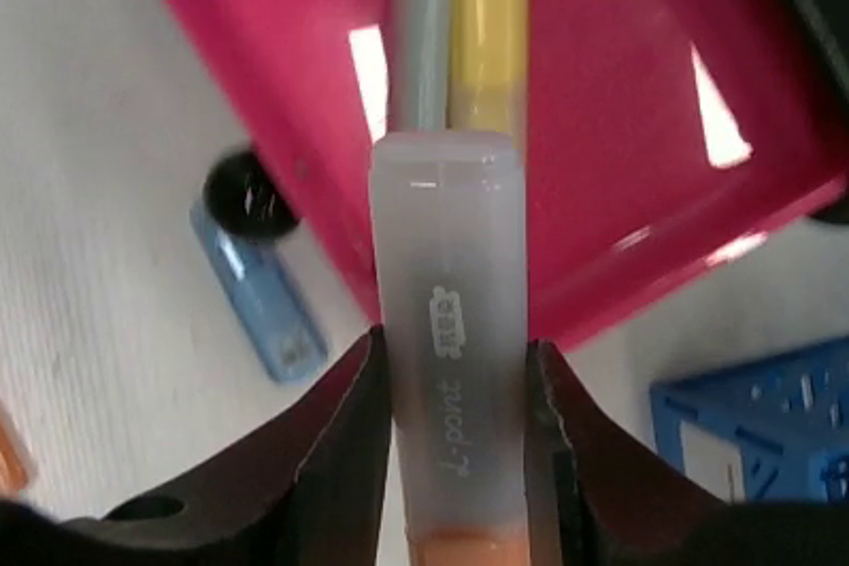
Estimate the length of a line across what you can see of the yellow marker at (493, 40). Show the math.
Physical size ≈ 2.3 cm
Edge pixels: (452, 40), (528, 40)
Apparent size = 528 - 452 = 76 px
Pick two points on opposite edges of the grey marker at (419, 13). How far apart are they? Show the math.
Physical size ≈ 1.7 cm
Edge pixels: (392, 13), (450, 14)
Apparent size = √((450 - 392)² + (14 - 13)²) = 58 px
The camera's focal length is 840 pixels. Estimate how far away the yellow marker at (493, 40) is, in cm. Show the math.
Distance from the camera = focal length × physical size / apparent size = 840 × 2.3 / 76 = 25.4 cm
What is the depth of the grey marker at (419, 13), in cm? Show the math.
Distance from the camera = focal length × physical size / apparent size = 840 × 1.7 / 58 = 24.6 cm
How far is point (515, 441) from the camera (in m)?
0.148
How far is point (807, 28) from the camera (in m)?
0.222
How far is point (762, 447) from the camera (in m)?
0.310
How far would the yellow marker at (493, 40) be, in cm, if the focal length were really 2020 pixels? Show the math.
Distance from the camera = focal length × physical size / apparent size = 2020 × 2.3 / 76 = 61.1 cm
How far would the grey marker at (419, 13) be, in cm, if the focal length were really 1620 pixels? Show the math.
Distance from the camera = focal length × physical size / apparent size = 1620 × 1.7 / 58 = 47.5 cm
